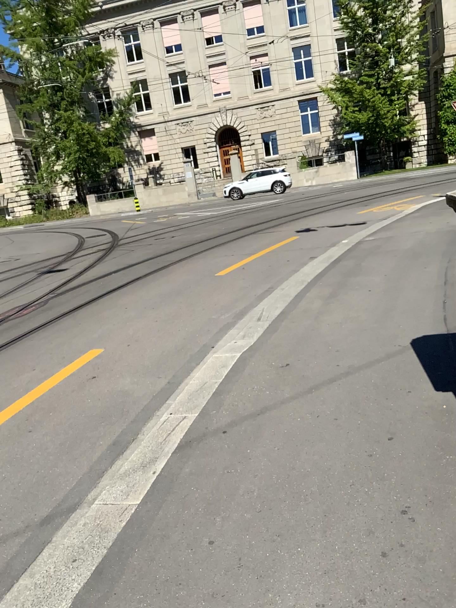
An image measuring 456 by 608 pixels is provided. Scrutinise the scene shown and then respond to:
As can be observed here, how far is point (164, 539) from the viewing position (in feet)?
6.67

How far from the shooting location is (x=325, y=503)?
2.07m

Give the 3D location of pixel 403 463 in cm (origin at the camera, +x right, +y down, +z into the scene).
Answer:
(77, 71, 222)

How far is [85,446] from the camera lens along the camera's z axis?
2.99 metres

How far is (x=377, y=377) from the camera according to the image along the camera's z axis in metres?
3.10

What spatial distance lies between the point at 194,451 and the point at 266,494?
1.87 feet

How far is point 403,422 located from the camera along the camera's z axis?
2.53 meters

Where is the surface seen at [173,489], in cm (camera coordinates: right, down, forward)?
(-26, 87, 235)

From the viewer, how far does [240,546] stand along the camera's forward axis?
6.31 feet

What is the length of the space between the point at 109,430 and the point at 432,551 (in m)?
1.96

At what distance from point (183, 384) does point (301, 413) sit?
953 mm

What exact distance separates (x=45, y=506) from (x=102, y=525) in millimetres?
509

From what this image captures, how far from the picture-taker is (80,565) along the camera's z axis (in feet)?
6.49

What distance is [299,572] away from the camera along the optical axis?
5.74 ft

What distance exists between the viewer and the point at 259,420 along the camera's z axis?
9.29 feet

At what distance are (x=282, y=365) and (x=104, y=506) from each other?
160cm

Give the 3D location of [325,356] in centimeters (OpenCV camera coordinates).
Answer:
(69, 39, 360)
